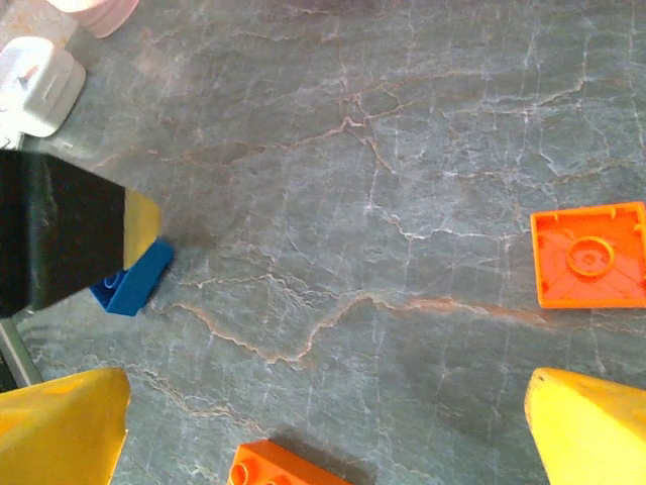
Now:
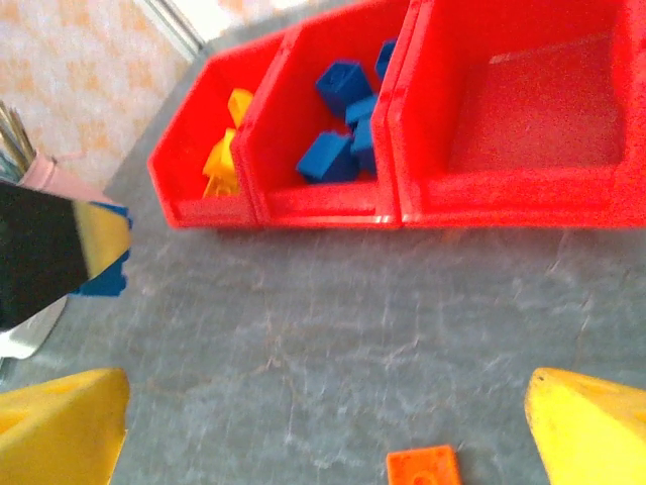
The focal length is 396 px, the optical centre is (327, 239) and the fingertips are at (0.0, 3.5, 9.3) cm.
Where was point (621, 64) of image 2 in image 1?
out of view
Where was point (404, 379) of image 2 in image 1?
[554, 133]
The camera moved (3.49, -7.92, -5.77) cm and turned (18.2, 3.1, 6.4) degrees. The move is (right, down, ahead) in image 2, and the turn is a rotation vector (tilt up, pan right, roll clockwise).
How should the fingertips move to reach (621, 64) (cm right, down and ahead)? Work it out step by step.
Same point in image 1: out of view, so can't triangulate
Depth ≈ 19.5 cm
Right of the camera ≈ 14.7 cm
Down from the camera ≈ -8.7 cm
Offset = (right, down, depth) - fingertips = (14.7, -8.7, 19.5) - (0.0, 3.5, 9.3) = (14.7, -12.2, 10.2) cm
If I closed now, would that point be between the fingertips? no
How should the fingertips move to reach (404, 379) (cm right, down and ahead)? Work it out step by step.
Same point in image 1: (554, 133)
Lens distortion: small
With the camera's turn undone = (554, 133) rotated by (-18.2, -3.1, -6.4) degrees = (512, 240)
Parallax in y = 240 - 379 = -139 px
Pixels from centre = 240 - 239 = 1 px
Depth = (focal length · move down - pixels from centre · move ahead) / parallax = (396 · (-7.92) - 1 · (-5.77)) / (-139) = (-3136.32 - (-5.77)) / (-139) = -3130.55 / (-139) = 22.5 cm
Right of the camera = (x - centre x) · depth / focal length = (404 - 327) · 22.5 / 396 = 4.4 cm
Down from the camera = (y - centre y) · depth / focal length = (379 - 239) · 22.5 / 396 = 8.0 cm
Offset = (right, down, depth) - fingertips = (4.4, 8.0, 22.5) - (0.0, 3.5, 9.3) = (4.4, 4.5, 13.2) cm
If I closed now, would that point be between the fingertips? no
